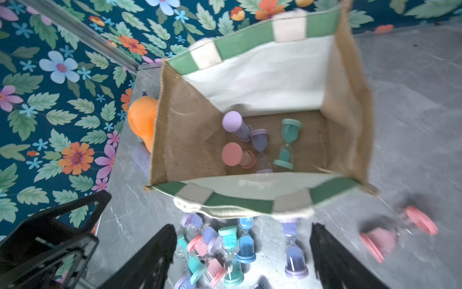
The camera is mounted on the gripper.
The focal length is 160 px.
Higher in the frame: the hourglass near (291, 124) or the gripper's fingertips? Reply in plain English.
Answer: In the frame, the hourglass near (291, 124) appears higher than the gripper's fingertips.
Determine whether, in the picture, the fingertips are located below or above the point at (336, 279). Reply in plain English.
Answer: The fingertips appear above the point at (336, 279) in the picture.
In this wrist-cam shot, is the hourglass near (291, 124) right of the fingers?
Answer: Yes.
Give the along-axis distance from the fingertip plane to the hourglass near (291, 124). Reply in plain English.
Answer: For the fingertips to be even with the hourglass near (291, 124), the arm must advance 27.9 cm.
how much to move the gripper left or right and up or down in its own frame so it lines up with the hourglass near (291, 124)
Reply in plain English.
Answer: Aligning the claw with the hourglass near (291, 124) in the gripper's frame takes 11.8 cm to the right and 4.2 cm down.
